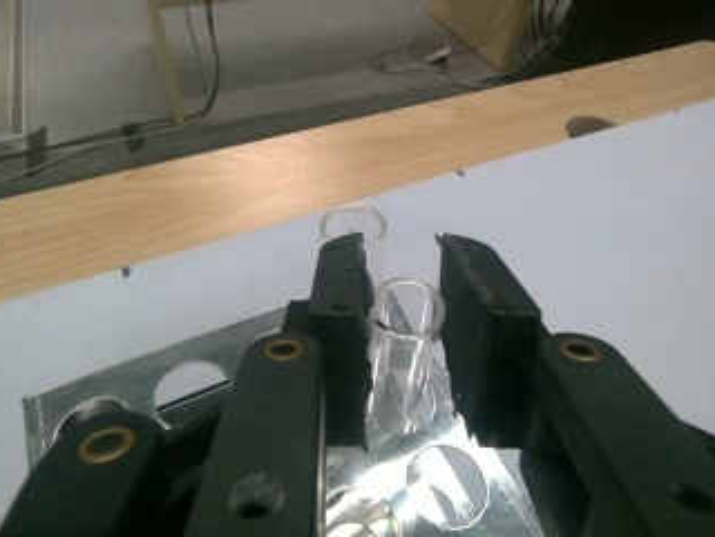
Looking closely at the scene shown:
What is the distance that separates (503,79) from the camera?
174.6 centimetres

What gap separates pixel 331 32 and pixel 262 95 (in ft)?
1.767

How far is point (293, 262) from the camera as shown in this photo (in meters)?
0.247

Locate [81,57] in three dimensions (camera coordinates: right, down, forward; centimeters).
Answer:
(-98.7, -75.6, 171.3)

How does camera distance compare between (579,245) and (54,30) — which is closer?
(579,245)

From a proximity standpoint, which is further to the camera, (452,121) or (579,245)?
(452,121)

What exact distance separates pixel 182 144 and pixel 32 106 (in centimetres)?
52.8

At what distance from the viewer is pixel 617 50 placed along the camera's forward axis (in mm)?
1250

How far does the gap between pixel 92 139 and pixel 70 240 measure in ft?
4.390

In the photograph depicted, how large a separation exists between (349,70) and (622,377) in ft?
6.033

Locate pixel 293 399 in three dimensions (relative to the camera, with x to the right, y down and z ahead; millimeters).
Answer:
(-8, 17, 62)

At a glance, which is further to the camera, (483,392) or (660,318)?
(660,318)

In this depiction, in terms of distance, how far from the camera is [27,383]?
197mm

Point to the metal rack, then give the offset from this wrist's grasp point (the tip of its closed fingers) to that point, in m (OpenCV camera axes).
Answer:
(106,392), offset (-0.111, 0.043, 0.083)

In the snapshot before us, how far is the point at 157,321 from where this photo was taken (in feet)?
0.719

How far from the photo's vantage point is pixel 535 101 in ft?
1.328

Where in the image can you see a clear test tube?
[405,325]

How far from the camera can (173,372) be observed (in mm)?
203

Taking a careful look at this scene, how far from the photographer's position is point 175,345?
8.33 inches
